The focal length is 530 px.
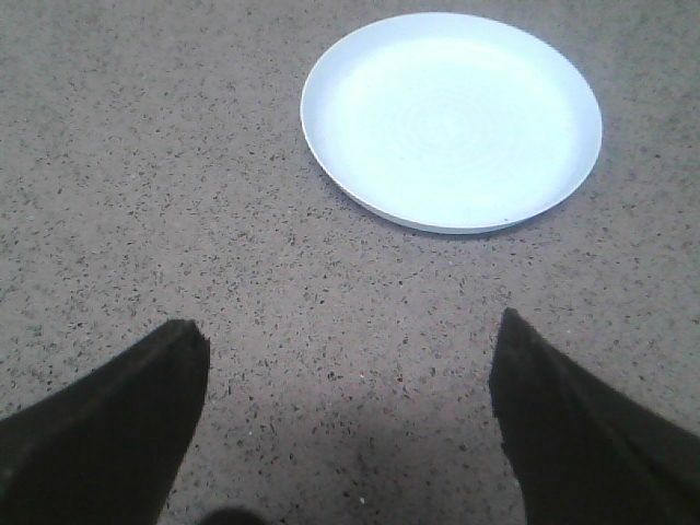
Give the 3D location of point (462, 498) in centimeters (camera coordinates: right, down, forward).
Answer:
(4.7, 11.1, 23.1)

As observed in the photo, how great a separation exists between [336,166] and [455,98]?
0.340ft

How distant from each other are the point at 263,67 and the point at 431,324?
22.2cm

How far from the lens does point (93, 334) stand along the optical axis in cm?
27.1

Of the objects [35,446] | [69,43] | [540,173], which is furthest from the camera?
[69,43]

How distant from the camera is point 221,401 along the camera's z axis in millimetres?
253

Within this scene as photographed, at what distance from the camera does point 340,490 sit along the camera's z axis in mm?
233

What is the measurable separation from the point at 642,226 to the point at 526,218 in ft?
0.247

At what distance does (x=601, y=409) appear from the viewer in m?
0.080

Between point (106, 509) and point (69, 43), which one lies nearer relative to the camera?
point (106, 509)

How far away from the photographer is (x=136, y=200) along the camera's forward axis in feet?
1.037

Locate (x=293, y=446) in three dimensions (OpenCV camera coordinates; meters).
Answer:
(-0.026, 0.094, 0.242)

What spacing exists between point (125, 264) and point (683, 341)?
0.955ft

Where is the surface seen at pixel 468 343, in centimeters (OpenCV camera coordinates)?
(5.9, 5.3, 26.8)

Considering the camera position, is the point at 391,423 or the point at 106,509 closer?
the point at 106,509

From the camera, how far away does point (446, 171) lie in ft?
1.081

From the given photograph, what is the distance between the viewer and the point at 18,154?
0.335m

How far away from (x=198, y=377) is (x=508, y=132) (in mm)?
290

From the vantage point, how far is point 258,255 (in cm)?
29.6

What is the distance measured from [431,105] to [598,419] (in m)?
0.306

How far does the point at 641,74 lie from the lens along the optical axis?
0.376 m

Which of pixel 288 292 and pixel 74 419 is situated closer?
pixel 74 419

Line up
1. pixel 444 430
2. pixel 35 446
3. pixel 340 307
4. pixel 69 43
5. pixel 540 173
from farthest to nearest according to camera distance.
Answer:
pixel 69 43
pixel 540 173
pixel 340 307
pixel 444 430
pixel 35 446
